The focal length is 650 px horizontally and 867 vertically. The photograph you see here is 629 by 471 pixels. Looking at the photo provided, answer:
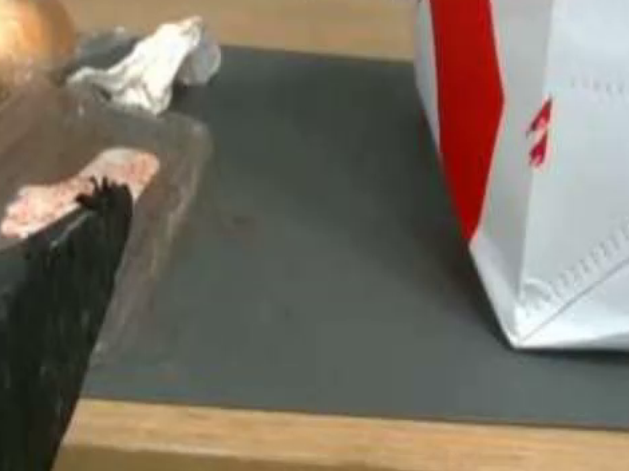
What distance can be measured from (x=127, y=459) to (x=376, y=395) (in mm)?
109

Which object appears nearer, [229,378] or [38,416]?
[38,416]

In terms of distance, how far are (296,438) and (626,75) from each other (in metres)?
0.183

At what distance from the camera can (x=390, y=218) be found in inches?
16.08

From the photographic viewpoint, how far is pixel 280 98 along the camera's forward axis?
529mm

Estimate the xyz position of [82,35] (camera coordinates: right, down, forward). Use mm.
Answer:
(-215, -140, 609)

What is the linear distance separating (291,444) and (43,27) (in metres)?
0.368

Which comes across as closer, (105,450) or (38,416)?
(38,416)

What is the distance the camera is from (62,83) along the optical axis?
1.704ft

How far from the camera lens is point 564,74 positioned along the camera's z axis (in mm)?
271

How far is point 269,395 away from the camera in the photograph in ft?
0.965

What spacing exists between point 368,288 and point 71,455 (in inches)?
6.35

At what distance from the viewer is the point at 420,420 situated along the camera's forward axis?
0.965ft

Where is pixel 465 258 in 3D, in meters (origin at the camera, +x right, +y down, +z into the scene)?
(0.090, 0.010, 0.384)

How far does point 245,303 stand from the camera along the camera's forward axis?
33.9 cm

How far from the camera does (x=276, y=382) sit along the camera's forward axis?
301 millimetres

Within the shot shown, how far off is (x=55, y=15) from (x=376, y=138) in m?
0.274

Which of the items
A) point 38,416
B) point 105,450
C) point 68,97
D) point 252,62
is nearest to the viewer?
point 38,416

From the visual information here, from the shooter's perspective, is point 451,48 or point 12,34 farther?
point 12,34

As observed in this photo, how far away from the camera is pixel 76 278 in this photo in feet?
0.346

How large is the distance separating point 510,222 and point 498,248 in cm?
1.4

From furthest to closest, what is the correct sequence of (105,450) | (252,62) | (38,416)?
(252,62), (105,450), (38,416)

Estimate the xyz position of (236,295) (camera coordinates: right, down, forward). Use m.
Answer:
(-0.040, 0.023, 0.343)
